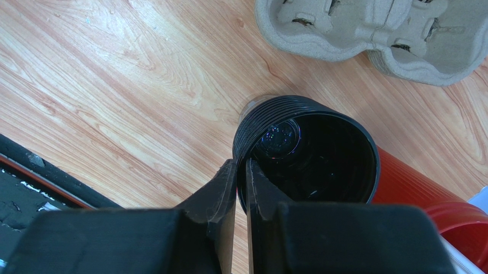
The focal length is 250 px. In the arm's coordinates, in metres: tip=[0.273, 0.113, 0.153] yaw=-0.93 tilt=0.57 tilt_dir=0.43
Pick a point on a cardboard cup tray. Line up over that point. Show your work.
Cardboard cup tray: at (366, 28)
Going straight down, the gripper lands at: (225, 112)
Error right in the picture ≈ 0.121 m
Error up in the picture ≈ 0.084 m
Picture right, in the arm's axes = (cos(yaw), sin(yaw)) = (cos(-0.93), sin(-0.93)) = (0.598, -0.802)
Picture up, in the arm's axes = (-sin(yaw), cos(yaw)) = (0.802, 0.598)
Move = error right × picture right + error up × picture up = 0.121 × (0.598, -0.802) + 0.084 × (0.802, 0.598) = (0.140, -0.047) m
Target = tip + move = (0.273, 0.113) + (0.140, -0.047) = (0.413, 0.066) m
Length of the move = √(0.140² + (-0.047)²) = 0.148 m
Lined up before moving (within 0.02 m)? 0.148 ≥ 0.02, so no
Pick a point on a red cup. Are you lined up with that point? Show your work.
Red cup: at (412, 182)
Going straight down, the gripper lands at: (225, 112)
Error right in the picture ≈ 0.159 m
Error up in the picture ≈ -0.046 m
Picture right, in the arm's axes = (cos(yaw), sin(yaw)) = (cos(-0.93), sin(-0.93)) = (0.598, -0.802)
Picture up, in the arm's axes = (-sin(yaw), cos(yaw)) = (0.802, 0.598)
Move = error right × picture right + error up × picture up = 0.159 × (0.598, -0.802) + (-0.046) × (0.802, 0.598) = (0.058, -0.155) m
Target = tip + move = (0.273, 0.113) + (0.058, -0.155) = (0.331, -0.042) m
Length of the move = √(0.058² + (-0.155)²) = 0.165 m
Lined up (within 0.02 m)? 0.165 ≥ 0.02, so no
